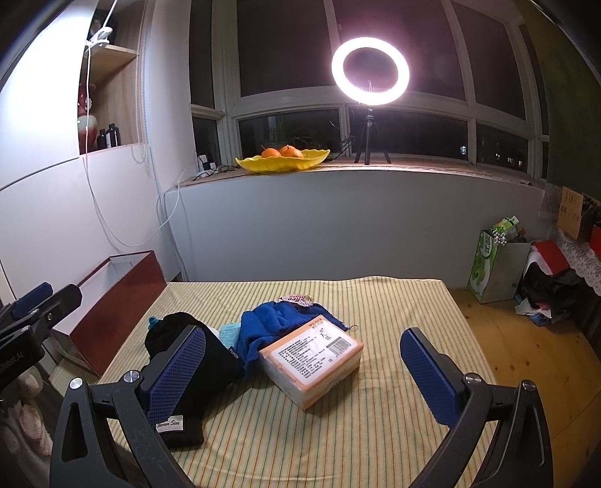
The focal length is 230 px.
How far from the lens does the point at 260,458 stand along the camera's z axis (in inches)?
6.89

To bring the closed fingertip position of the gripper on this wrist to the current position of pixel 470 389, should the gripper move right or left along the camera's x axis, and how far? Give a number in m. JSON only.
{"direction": "right", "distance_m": 0.056}

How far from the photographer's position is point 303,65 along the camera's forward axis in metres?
1.002

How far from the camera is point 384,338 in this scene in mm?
324

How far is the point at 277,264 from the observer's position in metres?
0.770

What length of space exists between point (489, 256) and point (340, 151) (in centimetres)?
100.1

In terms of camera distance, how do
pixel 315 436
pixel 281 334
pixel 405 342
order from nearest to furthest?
pixel 405 342 → pixel 315 436 → pixel 281 334

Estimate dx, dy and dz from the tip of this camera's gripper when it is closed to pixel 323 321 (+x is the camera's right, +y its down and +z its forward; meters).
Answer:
(0.029, 0.045, 0.179)

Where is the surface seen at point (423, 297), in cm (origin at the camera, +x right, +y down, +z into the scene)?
(23.0, 6.9, 39.4)

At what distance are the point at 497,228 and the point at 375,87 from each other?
24.08 inches

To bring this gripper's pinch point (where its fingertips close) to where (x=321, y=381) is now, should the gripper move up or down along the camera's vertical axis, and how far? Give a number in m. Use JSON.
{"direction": "down", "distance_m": 0.093}

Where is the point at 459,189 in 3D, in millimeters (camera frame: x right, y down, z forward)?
(499, -227, 587)

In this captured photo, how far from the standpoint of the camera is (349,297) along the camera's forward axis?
0.425 metres

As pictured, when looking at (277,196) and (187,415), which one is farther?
(277,196)

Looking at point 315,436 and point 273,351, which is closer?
point 315,436

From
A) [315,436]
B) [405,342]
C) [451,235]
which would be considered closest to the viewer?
[405,342]

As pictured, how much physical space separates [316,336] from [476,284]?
28.86 inches

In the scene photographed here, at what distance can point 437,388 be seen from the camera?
2.60 inches

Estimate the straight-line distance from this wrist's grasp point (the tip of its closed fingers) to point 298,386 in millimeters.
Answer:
129

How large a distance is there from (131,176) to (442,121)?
5.361 ft

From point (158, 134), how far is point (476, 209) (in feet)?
3.748

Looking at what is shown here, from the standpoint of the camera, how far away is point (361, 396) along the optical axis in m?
0.243

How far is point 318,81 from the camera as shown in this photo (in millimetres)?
1046

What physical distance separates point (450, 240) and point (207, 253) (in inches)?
33.46

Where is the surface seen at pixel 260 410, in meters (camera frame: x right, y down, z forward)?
(-0.049, 0.177, 0.231)

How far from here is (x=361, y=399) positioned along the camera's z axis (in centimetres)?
23.9

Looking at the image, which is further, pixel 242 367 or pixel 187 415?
pixel 242 367
